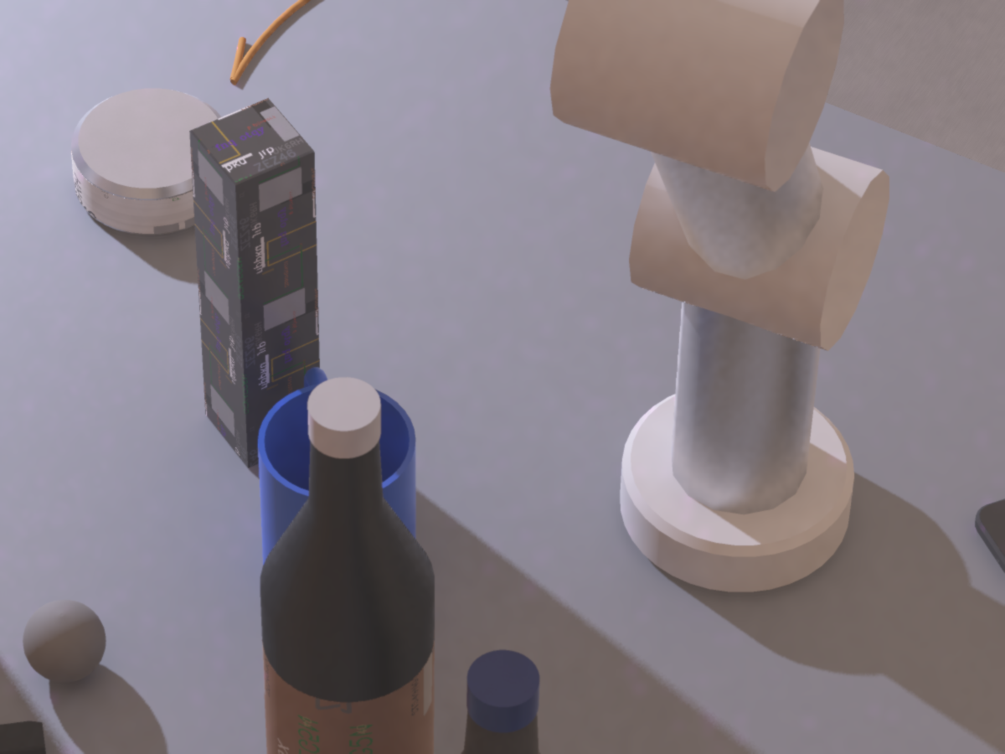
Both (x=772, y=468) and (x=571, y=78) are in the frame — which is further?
(x=772, y=468)

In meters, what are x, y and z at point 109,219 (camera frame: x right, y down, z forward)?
(-0.210, -0.084, 2.124)

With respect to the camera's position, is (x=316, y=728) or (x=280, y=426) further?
(x=280, y=426)

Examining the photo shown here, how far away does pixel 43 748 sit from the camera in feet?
6.176

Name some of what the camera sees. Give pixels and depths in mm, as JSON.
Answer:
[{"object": "bottle", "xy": [347, 601], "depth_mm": 1693}, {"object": "can", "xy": [139, 160], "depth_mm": 2118}]

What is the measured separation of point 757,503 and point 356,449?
1.191ft

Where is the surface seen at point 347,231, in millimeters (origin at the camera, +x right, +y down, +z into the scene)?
(-83, -78, 2134)

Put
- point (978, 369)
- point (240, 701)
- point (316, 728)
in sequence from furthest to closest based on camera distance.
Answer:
point (978, 369) → point (240, 701) → point (316, 728)

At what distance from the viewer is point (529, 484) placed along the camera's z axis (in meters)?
2.015

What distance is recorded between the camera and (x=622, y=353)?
2.077m

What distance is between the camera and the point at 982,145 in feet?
10.400

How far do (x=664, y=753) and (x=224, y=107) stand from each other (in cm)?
49.9

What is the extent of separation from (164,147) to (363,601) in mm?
498

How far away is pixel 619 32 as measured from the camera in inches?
63.66

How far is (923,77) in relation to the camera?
3.222 meters

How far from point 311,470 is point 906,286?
21.35 inches

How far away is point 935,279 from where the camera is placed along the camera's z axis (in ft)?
6.947

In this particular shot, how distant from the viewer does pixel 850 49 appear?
3.244m
